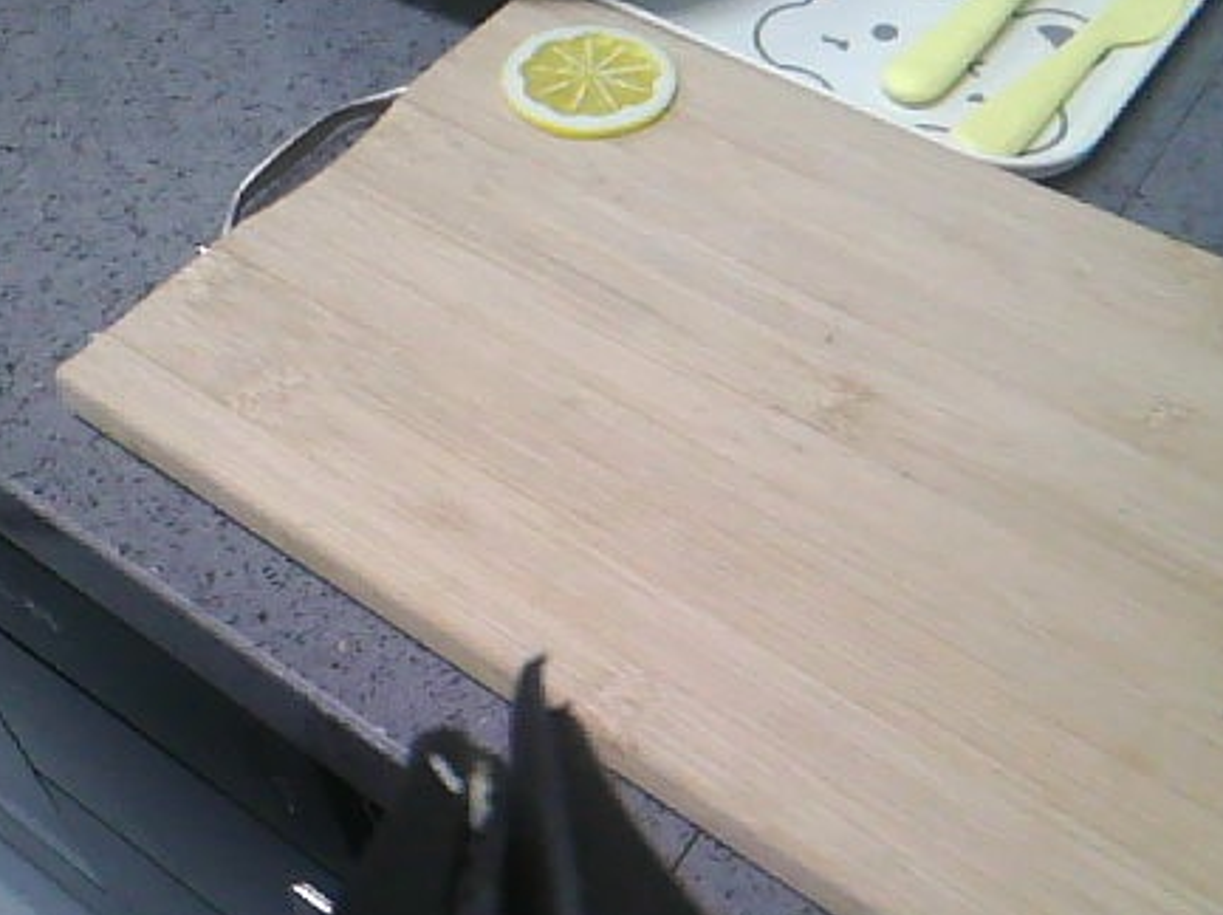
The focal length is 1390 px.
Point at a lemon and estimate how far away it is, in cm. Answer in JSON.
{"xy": [577, 80], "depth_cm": 46.2}
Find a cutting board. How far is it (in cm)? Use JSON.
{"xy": [927, 512], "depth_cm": 35.9}
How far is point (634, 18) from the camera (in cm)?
48.9
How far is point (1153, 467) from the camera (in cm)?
36.7
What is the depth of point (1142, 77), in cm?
47.2
